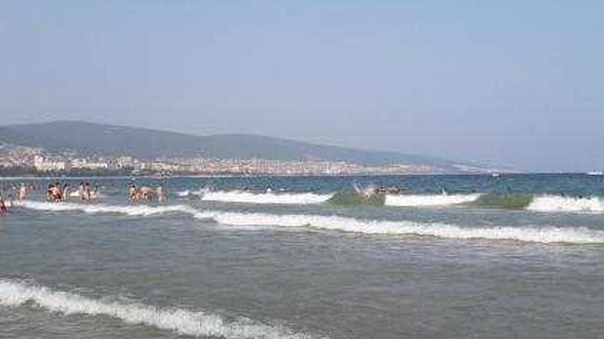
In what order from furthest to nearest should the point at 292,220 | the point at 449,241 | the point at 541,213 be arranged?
the point at 541,213
the point at 292,220
the point at 449,241

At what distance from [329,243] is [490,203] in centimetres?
2787

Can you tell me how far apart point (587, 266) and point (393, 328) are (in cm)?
726

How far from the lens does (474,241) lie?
780 inches

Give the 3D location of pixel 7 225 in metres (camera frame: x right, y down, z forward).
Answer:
(-13.09, 2.49, 29.39)

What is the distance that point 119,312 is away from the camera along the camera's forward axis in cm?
1002

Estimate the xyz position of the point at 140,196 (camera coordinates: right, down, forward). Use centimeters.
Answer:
(-1591, 269, 6495)

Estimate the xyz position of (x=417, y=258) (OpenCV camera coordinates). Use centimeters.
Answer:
(283, 217, 1593)

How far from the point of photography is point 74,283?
41.9ft

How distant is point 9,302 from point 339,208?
110 feet

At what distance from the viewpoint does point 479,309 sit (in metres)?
9.66

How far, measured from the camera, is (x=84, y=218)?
3452 centimetres

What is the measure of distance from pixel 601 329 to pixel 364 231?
52.3 ft

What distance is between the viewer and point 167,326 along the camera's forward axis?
9096 mm

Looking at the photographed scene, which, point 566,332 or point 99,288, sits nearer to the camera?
point 566,332

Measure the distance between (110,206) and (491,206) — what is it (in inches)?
1024

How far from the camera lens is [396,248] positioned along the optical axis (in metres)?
18.3

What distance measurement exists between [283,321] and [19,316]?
436 cm

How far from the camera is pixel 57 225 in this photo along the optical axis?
95.9ft

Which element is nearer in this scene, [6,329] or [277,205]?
[6,329]

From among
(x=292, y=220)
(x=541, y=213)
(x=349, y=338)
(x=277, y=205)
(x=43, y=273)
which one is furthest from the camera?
(x=277, y=205)

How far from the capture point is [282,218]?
29250 mm

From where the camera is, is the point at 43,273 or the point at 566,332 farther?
the point at 43,273
